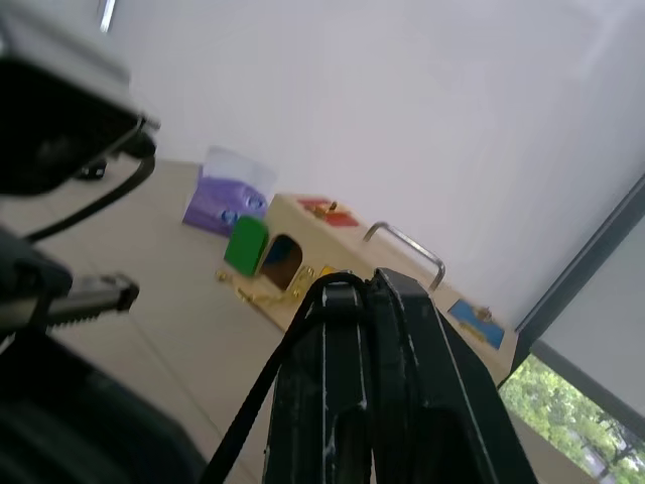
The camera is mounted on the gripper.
A string stretched from point (391, 275) to point (248, 211) would measure 0.483 meters.
The camera is separated from point (248, 211) by 0.552 meters.
Point (482, 345) has a depth from the camera of 0.367 meters.
The distance of point (118, 132) from point (16, 331) is about 0.060 meters.
In this photo, of point (118, 132) and point (314, 328), the more distant one is point (118, 132).
Measured from the camera, point (16, 331) is 0.105 meters away.
From the lens, point (391, 275) is about 0.086 meters away.
